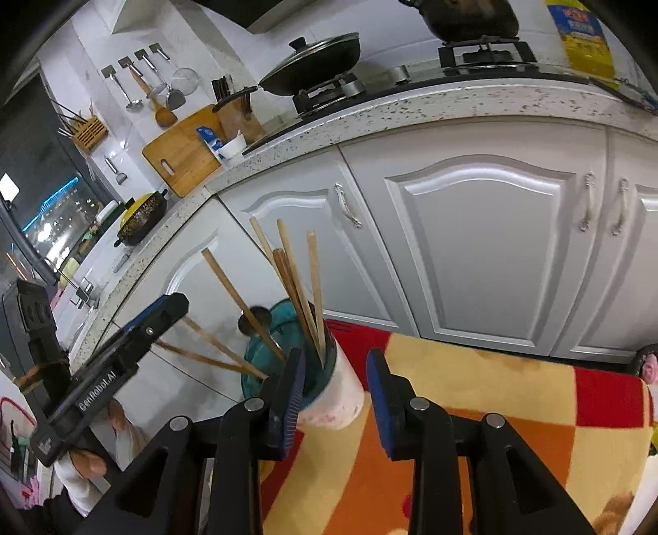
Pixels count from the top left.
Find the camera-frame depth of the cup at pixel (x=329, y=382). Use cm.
21.9 centimeters
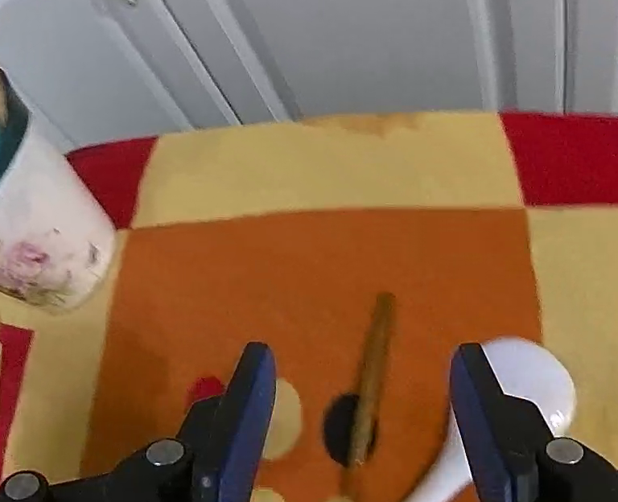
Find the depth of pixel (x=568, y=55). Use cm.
46.8 centimeters
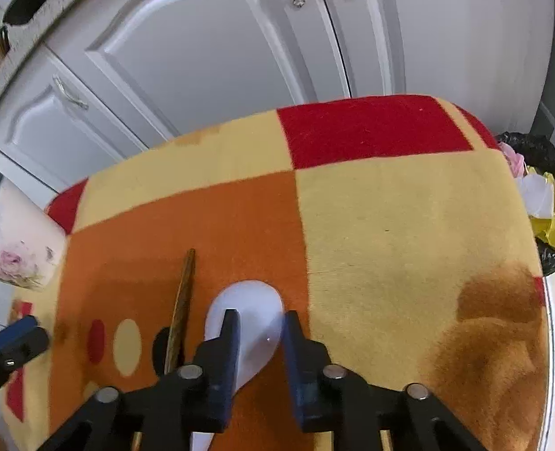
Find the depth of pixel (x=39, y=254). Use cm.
21.5 centimeters
